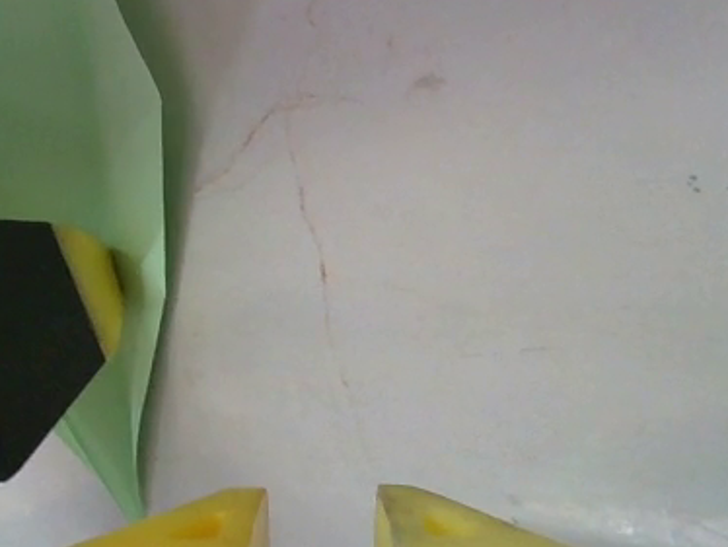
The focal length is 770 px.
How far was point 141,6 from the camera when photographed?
18.4 cm

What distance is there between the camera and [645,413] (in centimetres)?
11.6

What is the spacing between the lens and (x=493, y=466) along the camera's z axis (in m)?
0.14

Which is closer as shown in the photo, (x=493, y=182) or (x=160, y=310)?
(x=493, y=182)

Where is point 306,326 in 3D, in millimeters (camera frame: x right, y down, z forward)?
(-12, 11, 164)

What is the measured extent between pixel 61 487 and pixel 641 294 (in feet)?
0.76

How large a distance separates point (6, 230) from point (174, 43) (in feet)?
0.19

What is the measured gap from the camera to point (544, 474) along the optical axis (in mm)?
130

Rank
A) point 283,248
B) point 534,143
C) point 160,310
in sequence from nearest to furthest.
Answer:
point 534,143 < point 283,248 < point 160,310

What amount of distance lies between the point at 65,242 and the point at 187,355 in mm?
43

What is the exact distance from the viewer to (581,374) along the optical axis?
0.12 metres

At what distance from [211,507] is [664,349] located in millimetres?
68

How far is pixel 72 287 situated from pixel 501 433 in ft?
0.35

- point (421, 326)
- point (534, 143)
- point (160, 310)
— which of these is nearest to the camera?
point (534, 143)

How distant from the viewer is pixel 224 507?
0.275ft

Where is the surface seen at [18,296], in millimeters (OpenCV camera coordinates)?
(-78, 5, 167)

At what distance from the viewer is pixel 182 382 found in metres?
0.20

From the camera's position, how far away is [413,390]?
0.480 ft

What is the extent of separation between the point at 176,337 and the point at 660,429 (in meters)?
0.12

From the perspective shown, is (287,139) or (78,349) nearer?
(287,139)

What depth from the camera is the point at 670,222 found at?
4.27 inches

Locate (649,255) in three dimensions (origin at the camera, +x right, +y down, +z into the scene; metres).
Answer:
(0.040, -0.003, 0.111)

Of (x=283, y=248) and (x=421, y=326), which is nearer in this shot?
(x=421, y=326)
